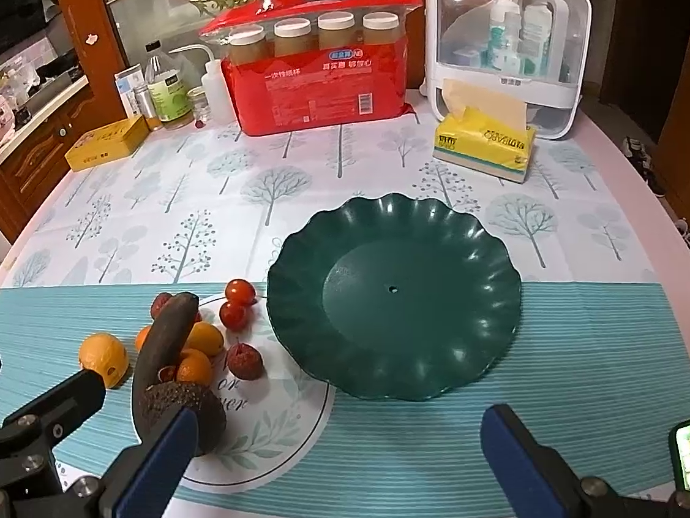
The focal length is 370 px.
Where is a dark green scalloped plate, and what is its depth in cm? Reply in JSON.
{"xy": [393, 296], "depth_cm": 35.4}
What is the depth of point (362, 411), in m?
0.298
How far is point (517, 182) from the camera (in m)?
0.455
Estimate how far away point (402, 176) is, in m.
0.479
